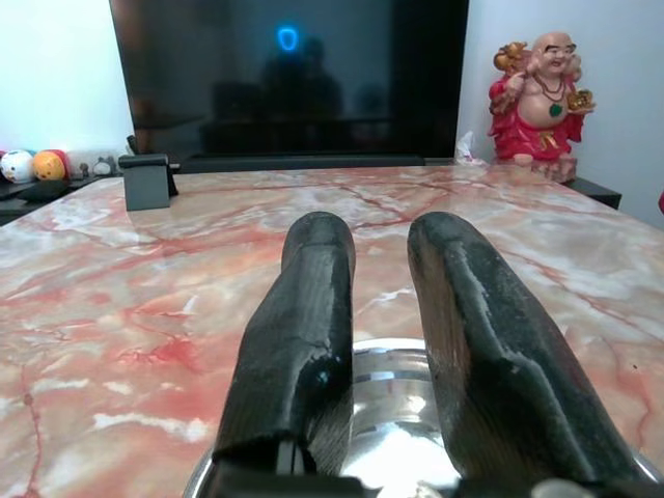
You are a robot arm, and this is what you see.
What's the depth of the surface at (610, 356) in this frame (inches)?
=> 11.4 inches
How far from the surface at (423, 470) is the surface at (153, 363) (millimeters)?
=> 199 millimeters
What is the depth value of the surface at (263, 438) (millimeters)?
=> 58 millimeters
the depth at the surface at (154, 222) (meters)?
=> 0.579 meters
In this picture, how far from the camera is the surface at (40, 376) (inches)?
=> 11.3 inches
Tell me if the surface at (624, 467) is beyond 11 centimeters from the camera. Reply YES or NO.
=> NO
